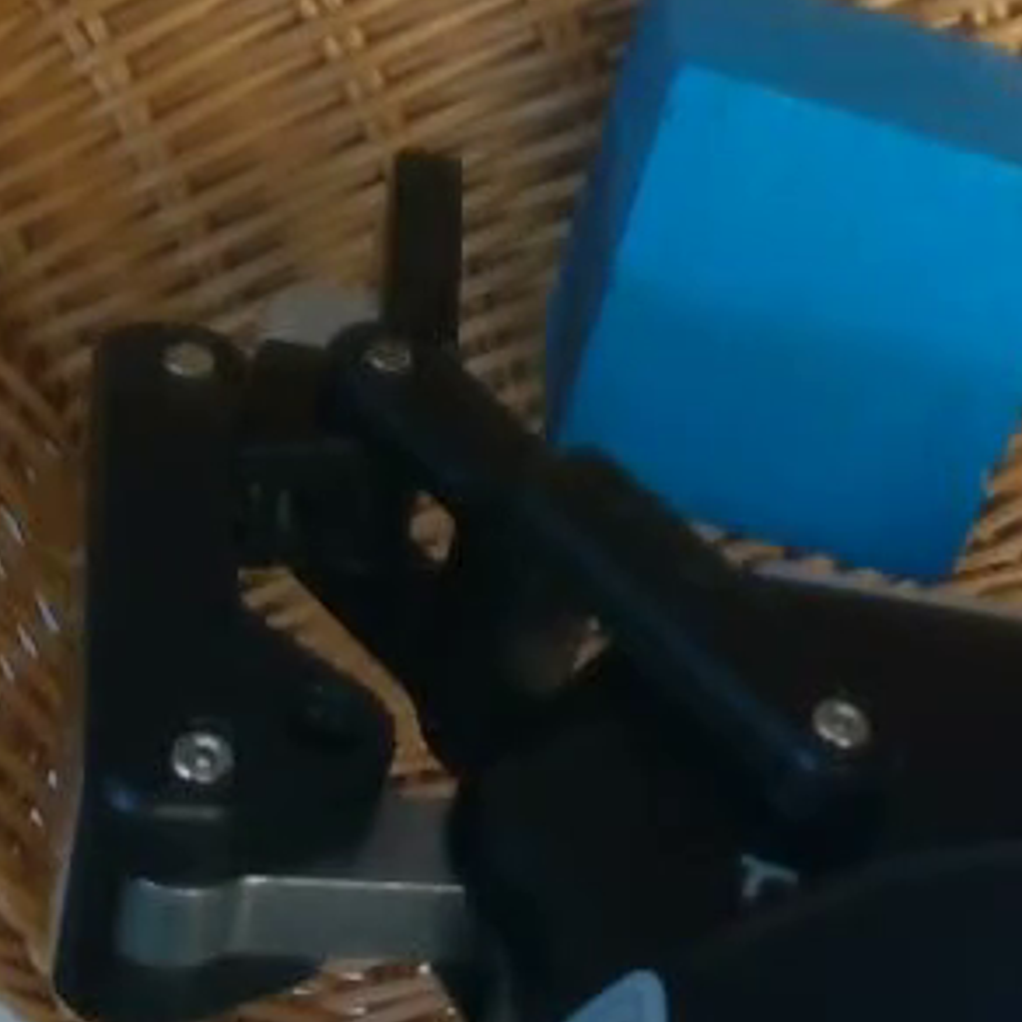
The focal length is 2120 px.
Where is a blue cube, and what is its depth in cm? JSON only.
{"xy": [845, 211], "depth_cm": 22.3}
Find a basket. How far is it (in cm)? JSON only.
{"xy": [36, 40], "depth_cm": 27.2}
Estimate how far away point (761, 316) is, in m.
0.23
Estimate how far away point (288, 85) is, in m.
0.27
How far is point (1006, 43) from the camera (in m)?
0.27
